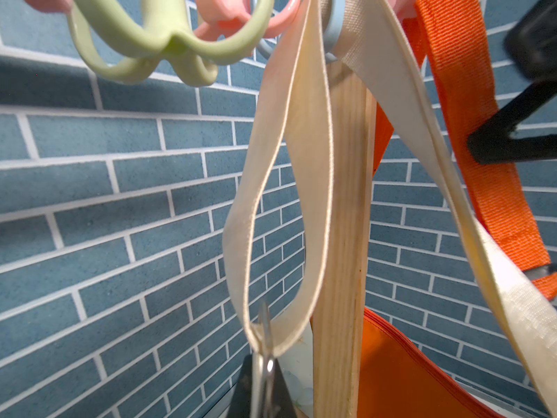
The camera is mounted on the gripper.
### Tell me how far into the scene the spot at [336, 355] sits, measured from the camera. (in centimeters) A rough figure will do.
23 cm.

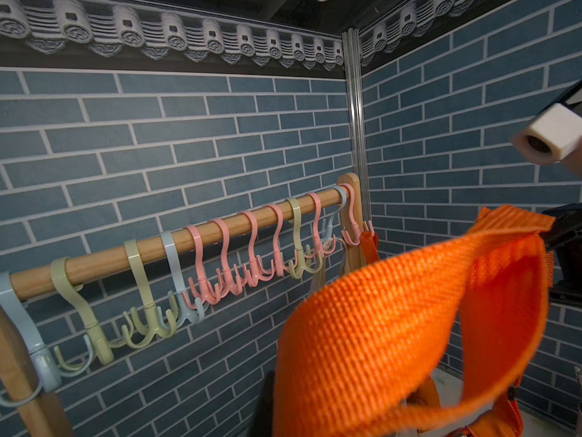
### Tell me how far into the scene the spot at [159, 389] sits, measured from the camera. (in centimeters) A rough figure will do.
50 cm.

